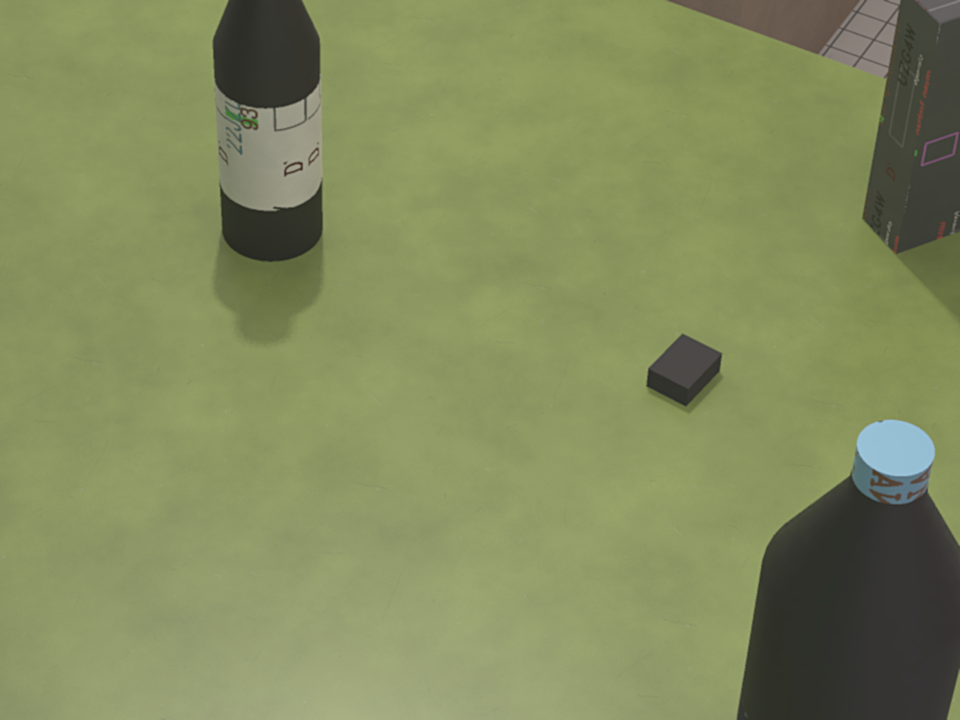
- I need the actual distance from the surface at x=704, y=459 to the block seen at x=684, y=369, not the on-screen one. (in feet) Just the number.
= 0.2
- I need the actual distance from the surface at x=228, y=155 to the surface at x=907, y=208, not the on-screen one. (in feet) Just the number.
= 1.3
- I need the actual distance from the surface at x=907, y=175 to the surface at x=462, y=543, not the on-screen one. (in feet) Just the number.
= 1.2
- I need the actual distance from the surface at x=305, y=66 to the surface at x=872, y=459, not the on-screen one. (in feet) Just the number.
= 1.8
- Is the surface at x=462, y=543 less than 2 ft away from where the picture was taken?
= No
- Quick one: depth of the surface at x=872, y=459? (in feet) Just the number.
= 3.3
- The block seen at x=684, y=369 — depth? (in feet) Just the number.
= 4.8
